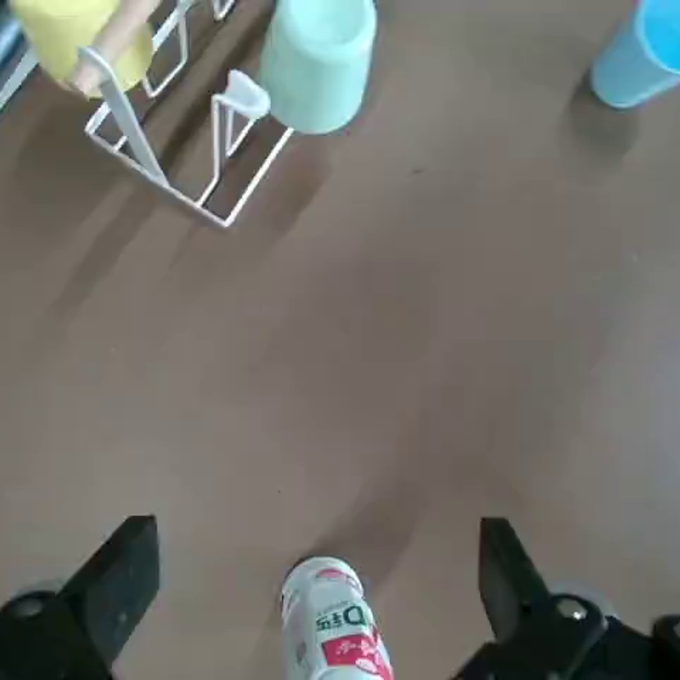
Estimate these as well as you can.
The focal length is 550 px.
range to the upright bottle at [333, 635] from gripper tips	8 inches
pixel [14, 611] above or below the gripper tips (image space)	below
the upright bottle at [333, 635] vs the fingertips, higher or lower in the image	lower
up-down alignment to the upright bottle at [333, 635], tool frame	down by 6 inches
